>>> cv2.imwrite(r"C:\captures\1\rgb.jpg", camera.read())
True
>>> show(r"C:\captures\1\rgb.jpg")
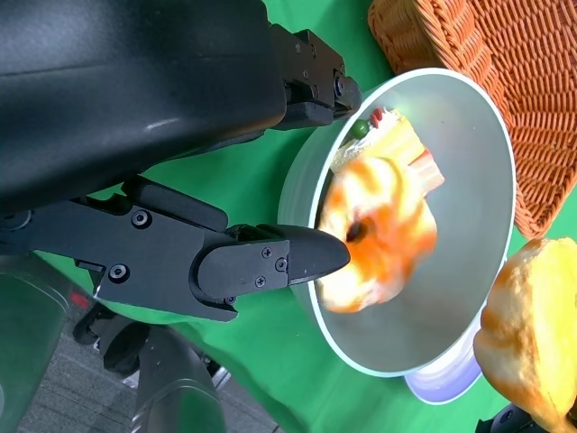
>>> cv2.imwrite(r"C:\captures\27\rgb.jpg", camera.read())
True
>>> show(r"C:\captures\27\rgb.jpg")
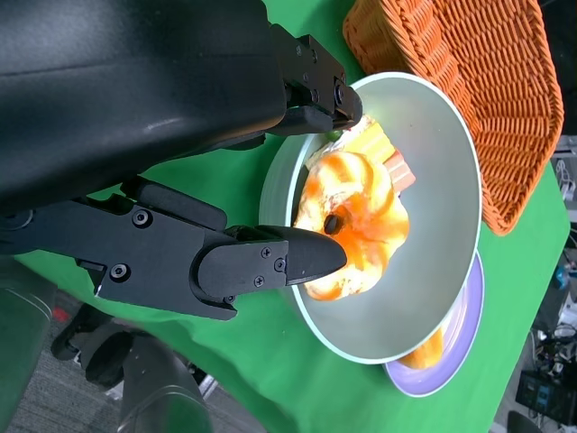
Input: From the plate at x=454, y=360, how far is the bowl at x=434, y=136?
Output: 0.306 metres
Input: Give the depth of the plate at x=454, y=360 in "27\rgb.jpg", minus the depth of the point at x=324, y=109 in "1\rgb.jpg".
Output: 0.299 metres
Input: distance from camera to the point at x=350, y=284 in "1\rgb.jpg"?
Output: 0.220 metres
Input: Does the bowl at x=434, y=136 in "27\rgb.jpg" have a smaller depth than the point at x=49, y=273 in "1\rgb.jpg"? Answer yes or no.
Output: Yes
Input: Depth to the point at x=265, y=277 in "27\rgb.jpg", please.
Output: 0.125 metres
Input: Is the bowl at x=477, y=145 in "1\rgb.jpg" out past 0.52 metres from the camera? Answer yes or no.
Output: No
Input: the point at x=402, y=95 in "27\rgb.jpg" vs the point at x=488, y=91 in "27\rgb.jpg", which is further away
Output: The point at x=488, y=91 in "27\rgb.jpg"
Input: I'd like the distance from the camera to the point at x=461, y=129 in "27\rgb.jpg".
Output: 0.277 metres
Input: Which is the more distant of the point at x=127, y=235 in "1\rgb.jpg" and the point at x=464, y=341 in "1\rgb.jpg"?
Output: The point at x=464, y=341 in "1\rgb.jpg"
